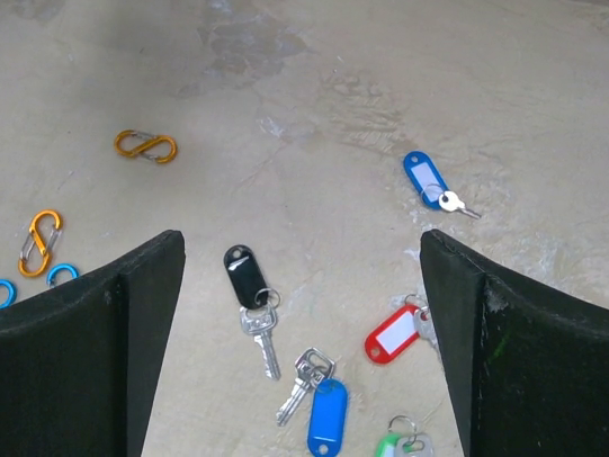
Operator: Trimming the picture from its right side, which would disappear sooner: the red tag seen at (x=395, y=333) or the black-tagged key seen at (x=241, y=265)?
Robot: the red tag
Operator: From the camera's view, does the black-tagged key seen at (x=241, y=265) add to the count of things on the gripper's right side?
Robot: no
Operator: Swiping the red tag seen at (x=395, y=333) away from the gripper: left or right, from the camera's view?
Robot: right
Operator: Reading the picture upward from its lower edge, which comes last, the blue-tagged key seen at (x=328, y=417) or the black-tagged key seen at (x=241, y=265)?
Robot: the black-tagged key
